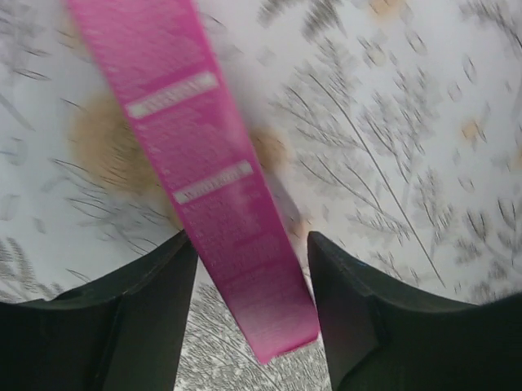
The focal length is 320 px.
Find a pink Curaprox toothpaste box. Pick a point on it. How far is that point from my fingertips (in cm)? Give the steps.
Where the fingertips would meet: pixel (251, 237), depth ≈ 14.9 cm
Pink Curaprox toothpaste box: pixel (149, 46), depth ≈ 8.9 cm
Ahead = object depth - fingertip depth = 8.9 - 14.9 = -6.0 cm
Right of the fingertips ≈ -2.8 cm
Down from the fingertips ≈ -6.1 cm
Straight-line distance = √(ahead² + right² + down²) = √((-6.0)² + (-2.8)² + (-6.1)²) = 9.0 cm
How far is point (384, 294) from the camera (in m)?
0.07
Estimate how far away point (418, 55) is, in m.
0.14
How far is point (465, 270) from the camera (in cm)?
19.1
